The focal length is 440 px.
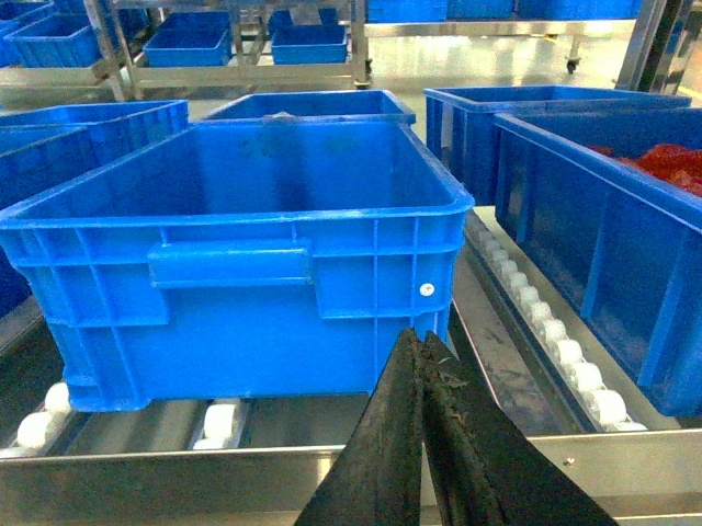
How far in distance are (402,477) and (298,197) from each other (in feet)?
2.147

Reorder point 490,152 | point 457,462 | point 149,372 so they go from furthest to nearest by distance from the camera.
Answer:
point 490,152, point 149,372, point 457,462

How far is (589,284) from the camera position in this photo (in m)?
0.422

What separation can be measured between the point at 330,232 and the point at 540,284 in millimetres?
403

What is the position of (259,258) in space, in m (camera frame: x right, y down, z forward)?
(-0.061, -0.009, 0.273)

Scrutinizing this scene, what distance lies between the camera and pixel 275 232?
0.913 ft

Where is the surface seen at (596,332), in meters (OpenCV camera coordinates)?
(0.236, 0.059, 0.433)

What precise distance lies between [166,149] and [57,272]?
1.011 feet

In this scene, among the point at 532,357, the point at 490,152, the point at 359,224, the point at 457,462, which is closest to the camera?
the point at 457,462

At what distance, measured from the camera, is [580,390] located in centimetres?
38.7

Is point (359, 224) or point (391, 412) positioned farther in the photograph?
point (359, 224)

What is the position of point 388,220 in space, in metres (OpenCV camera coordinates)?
(0.019, -0.033, 0.275)

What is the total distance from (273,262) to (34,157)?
483 millimetres

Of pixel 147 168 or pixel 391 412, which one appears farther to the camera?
pixel 147 168

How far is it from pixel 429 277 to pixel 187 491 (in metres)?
0.218

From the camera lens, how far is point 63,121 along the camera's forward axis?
102.3 cm

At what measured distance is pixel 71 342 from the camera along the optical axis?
317 millimetres

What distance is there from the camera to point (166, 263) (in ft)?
0.900

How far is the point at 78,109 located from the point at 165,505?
3.632 feet

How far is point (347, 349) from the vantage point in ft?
1.032

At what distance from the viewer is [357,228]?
0.911 ft

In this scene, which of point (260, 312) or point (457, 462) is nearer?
point (457, 462)

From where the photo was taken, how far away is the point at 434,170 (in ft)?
1.202
